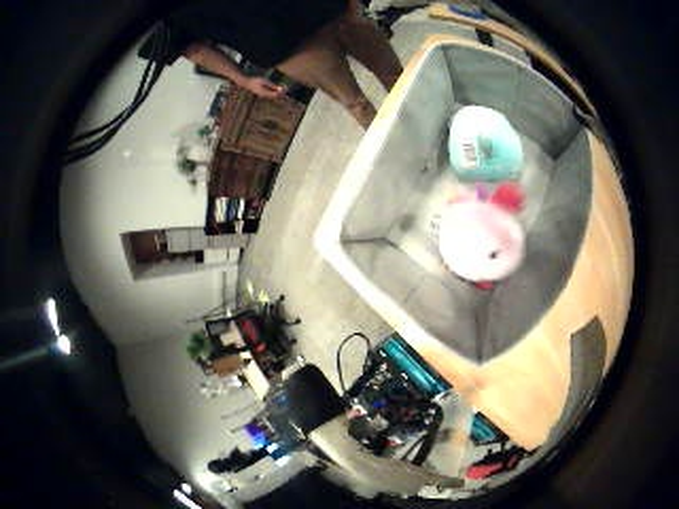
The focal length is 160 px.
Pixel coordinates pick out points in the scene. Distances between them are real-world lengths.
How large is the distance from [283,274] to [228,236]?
3.942 feet

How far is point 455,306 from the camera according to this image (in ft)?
0.612

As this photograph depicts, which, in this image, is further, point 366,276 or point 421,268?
point 421,268

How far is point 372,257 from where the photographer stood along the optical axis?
0.216 meters

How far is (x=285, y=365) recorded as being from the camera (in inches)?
82.72

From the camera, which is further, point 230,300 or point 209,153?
point 230,300

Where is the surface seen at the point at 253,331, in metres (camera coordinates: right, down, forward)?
(-1.042, 0.994, 1.629)

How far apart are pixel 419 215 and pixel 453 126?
0.155m

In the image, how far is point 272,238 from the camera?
2.041 metres

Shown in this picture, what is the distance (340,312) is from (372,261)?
131.4 centimetres

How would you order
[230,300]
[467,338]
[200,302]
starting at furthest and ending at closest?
[230,300]
[200,302]
[467,338]

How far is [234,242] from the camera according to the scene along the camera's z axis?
2.338m

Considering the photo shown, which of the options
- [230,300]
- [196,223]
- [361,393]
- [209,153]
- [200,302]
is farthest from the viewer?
[230,300]

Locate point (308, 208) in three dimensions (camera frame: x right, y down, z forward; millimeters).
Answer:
(-309, -416, 1538)

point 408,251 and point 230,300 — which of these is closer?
point 408,251

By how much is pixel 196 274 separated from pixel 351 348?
9.350 feet

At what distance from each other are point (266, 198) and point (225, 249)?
134.8 cm

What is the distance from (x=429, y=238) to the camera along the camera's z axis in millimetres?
247

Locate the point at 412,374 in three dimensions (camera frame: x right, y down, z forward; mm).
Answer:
(209, 355, 348)

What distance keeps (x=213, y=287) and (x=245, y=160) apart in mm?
2560

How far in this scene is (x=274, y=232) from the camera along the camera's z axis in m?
1.998

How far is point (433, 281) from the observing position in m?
0.229

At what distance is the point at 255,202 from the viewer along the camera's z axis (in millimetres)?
2060
